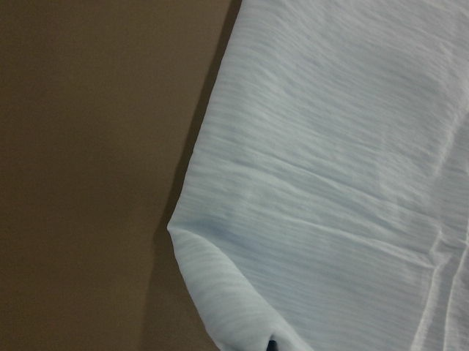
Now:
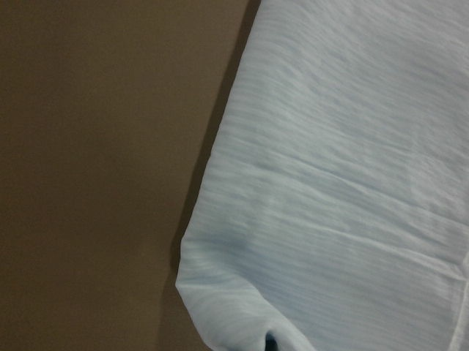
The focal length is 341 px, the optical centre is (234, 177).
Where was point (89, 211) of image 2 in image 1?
[80, 204]
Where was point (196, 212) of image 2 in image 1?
[179, 205]
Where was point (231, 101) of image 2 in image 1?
[212, 102]
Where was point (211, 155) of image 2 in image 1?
[193, 153]
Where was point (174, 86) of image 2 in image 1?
[159, 89]
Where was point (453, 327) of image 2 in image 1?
[419, 312]
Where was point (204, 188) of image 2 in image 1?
[186, 183]
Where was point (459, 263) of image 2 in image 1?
[426, 252]
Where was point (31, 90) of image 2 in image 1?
[25, 92]
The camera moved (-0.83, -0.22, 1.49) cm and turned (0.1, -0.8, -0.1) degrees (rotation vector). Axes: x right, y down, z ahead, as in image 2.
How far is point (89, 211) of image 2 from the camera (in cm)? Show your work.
In image 1: (80, 204)
Lens distortion: small
Without the rotation = (80, 204) rotated by (-0.1, 0.8, 0.1) degrees = (86, 204)
Shift in y = 204 - 211 = -7 px, too small to triangulate
Depth by eye: about 16.2 cm
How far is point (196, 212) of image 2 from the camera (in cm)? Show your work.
In image 1: (179, 205)
Lens distortion: small
Without the rotation = (179, 205) rotated by (-0.1, 0.8, 0.1) degrees = (184, 205)
Shift in x = 184 - 196 = -12 px
Pixels from centre = 184 - 234 = -50 px
Depth = (focal length * move right - pixels from centre * move ahead) / shift = (341 * (-0.83) - (-50) * 1.49) / (-12) = (-283.03 - (-74.5)) / (-12) = -208.53 / (-12) = 17.4 cm
